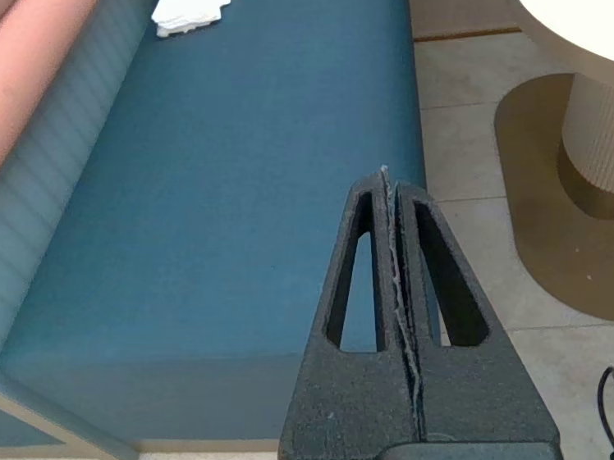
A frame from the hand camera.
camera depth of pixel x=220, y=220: 69.0 cm
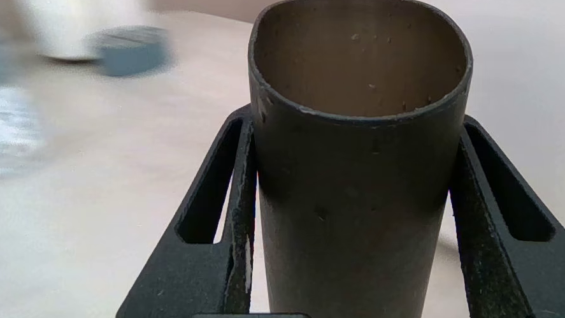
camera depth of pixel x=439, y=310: 29.7 cm
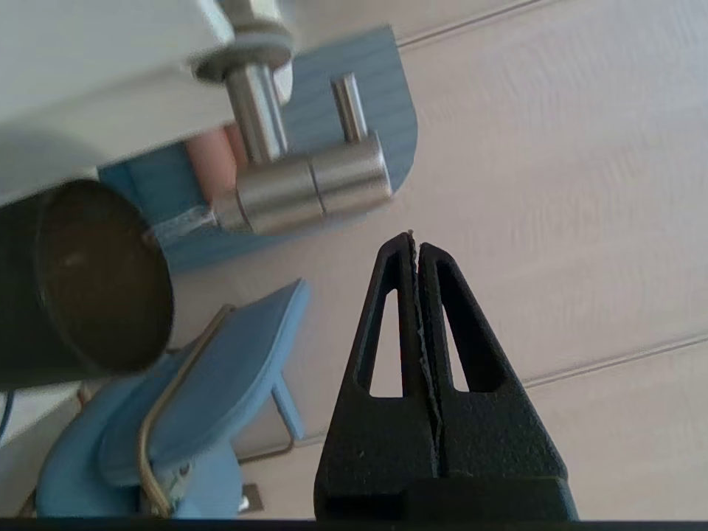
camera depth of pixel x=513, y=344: 115.1 cm
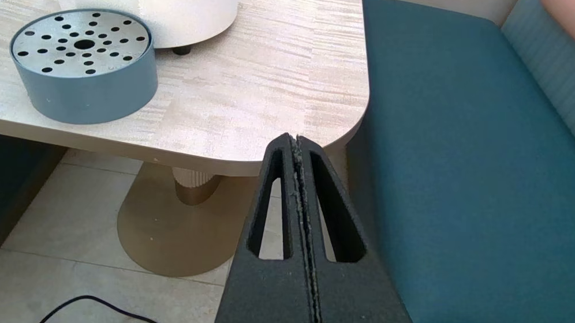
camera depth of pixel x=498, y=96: 106.1 cm
